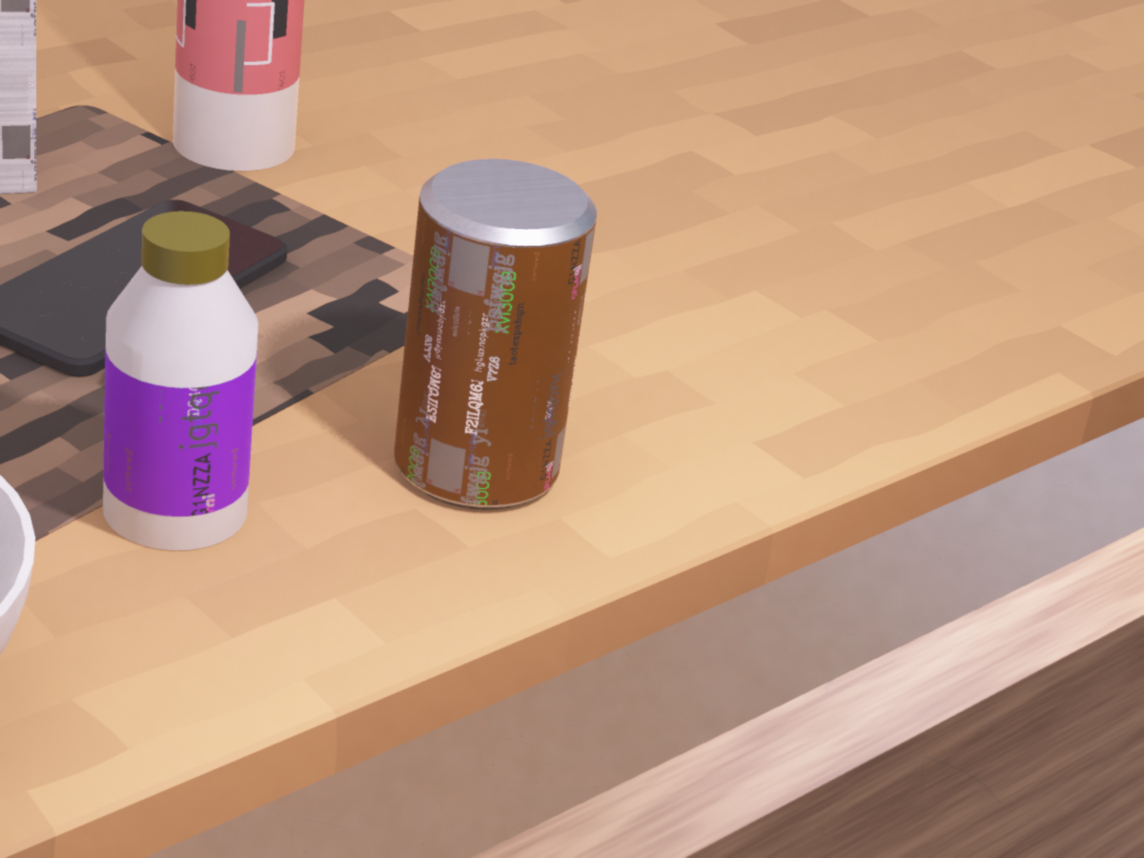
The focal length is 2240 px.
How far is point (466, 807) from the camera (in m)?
1.89
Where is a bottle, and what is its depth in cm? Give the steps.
Position in the image: (179, 391)
Opposite edges: (176, 549), (184, 212)
Size in pixels = sqrt((184 - 176)^2 + (549 - 212)^2) = 337 px
True size ≈ 12.4 cm
Depth = focal length * true size / size in pixels = 2240 * 12.4 / 337 = 82.4 cm
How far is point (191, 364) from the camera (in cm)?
77.6
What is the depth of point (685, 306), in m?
1.03
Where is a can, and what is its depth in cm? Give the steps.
Position in the image: (492, 332)
Opposite edges: (464, 507), (514, 160)
Size in pixels = sqrt((514 - 464)^2 + (507 - 160)^2) = 351 px
True size ≈ 13.4 cm
Depth = focal length * true size / size in pixels = 2240 * 13.4 / 351 = 85.5 cm
